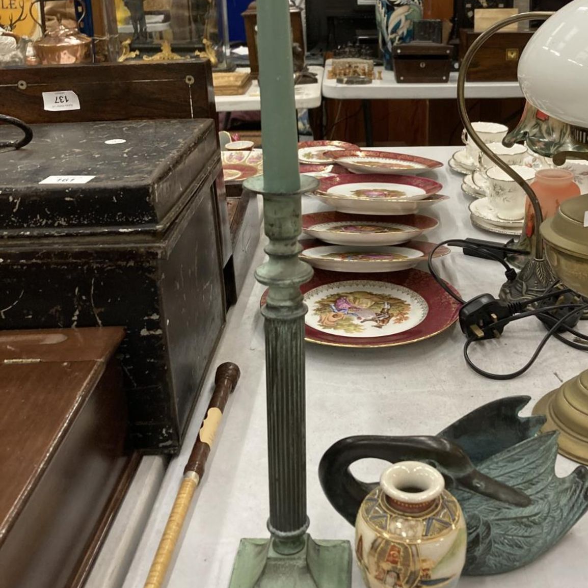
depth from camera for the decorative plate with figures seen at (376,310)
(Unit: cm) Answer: 122.0
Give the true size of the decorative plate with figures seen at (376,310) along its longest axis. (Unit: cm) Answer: 22.5
